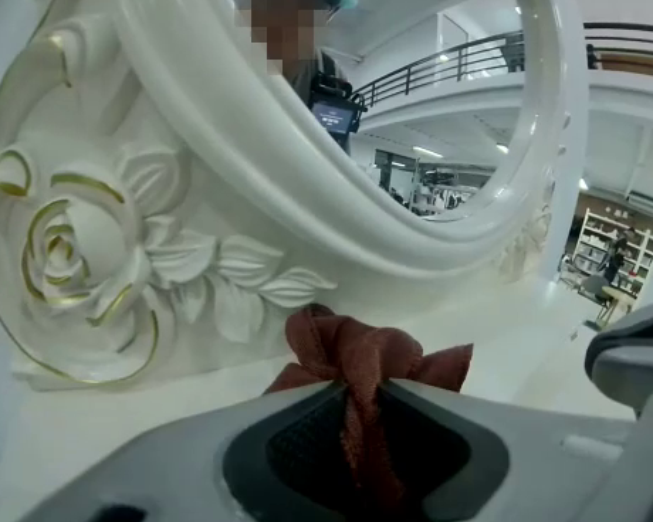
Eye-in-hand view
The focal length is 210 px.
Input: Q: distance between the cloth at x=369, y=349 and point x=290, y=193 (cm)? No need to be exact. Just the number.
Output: 9
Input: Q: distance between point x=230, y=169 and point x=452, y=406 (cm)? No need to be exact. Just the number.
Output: 13
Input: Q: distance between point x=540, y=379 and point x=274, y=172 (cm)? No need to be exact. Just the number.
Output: 25
